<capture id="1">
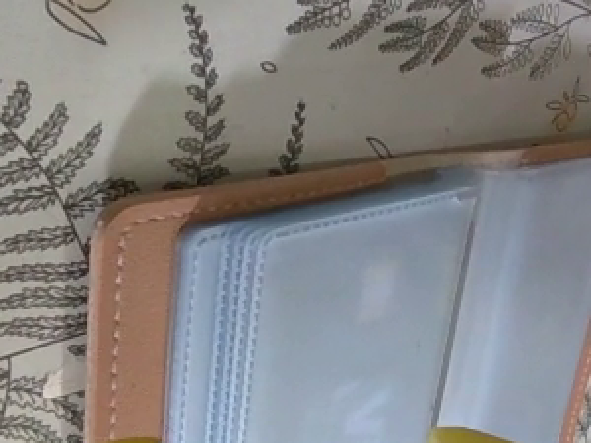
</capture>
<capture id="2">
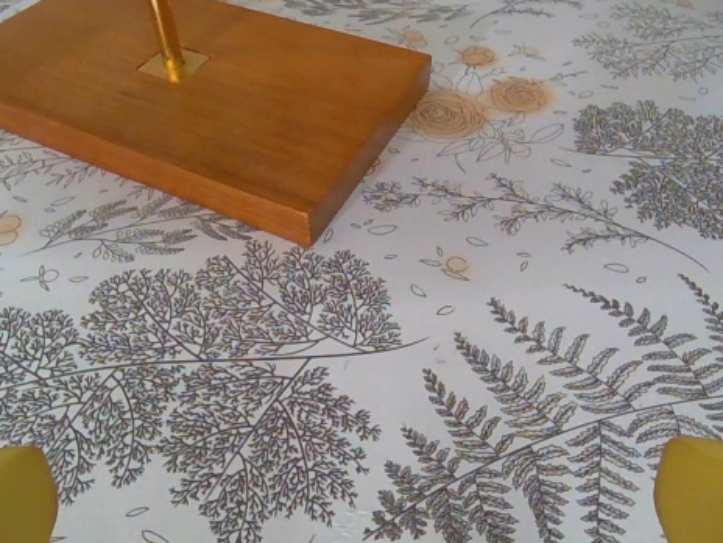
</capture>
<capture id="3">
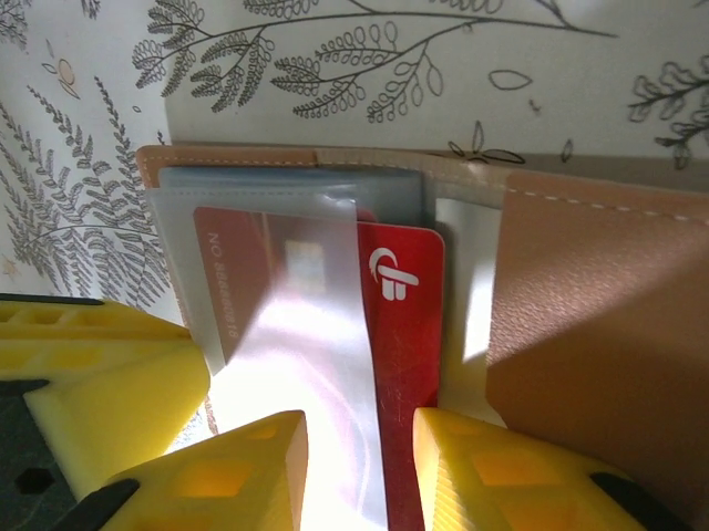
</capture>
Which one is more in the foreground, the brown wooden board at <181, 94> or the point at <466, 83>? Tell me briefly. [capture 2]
Should be the brown wooden board at <181, 94>.
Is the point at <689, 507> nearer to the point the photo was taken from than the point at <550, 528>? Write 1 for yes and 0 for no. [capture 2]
1
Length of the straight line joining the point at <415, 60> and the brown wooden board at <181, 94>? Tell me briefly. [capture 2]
About 10.9 cm, straight-line.
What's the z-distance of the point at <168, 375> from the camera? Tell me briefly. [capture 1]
Looks like 12.0 cm.
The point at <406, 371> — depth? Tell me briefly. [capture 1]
Close to 15.5 cm.
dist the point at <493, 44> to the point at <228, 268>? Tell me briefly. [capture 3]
It's about 6.7 cm.
